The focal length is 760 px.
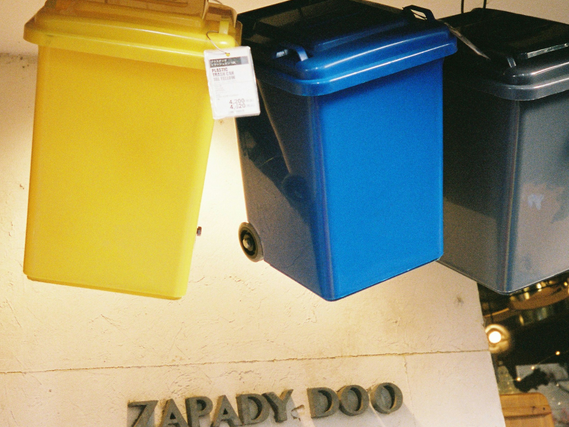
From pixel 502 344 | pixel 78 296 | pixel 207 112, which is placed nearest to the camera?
pixel 207 112

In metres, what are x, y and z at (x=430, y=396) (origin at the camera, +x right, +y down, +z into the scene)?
(0.54, 0.68, 2.88)

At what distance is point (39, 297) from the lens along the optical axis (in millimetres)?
2416

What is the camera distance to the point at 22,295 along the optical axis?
2.39 meters

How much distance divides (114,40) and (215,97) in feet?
0.76

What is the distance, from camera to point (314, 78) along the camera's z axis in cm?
158

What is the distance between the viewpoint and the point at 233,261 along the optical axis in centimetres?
270

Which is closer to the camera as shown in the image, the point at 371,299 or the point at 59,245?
the point at 59,245

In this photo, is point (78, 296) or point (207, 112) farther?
point (78, 296)

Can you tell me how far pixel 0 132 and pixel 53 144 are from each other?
1073 millimetres

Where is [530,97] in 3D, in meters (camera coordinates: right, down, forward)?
(0.57, -0.27, 1.79)

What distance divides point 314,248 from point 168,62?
525 mm

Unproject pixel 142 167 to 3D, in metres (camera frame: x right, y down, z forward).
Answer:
(-0.30, -0.09, 1.56)

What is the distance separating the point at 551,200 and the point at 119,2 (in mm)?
1155

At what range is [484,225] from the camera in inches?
76.9

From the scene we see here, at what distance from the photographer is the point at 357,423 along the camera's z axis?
274cm

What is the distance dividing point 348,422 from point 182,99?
1601mm

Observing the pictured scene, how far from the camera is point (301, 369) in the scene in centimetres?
272

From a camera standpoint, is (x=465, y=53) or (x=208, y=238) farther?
(x=208, y=238)

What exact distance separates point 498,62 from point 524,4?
3.39 feet

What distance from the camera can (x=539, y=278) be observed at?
201 cm

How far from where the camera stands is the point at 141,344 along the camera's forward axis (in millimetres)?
2521

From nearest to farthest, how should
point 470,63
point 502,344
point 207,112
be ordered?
point 207,112 → point 470,63 → point 502,344
